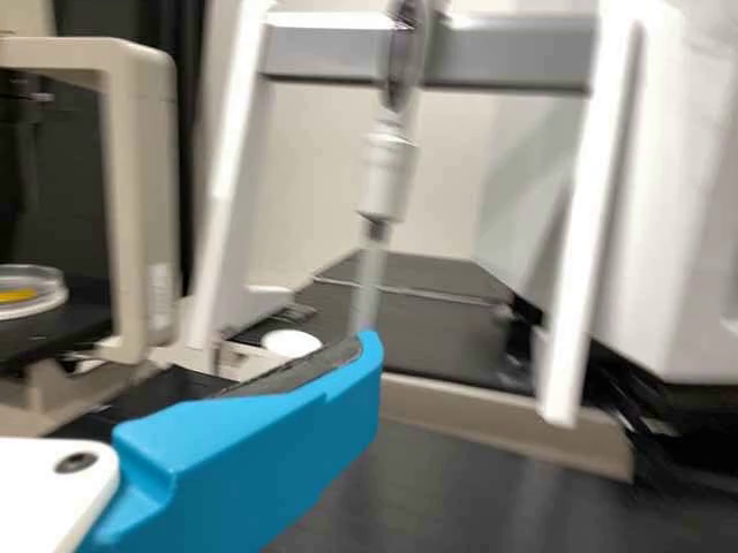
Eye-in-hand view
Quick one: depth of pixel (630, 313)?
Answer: 324 mm
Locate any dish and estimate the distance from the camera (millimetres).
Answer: (30, 293), 430 mm
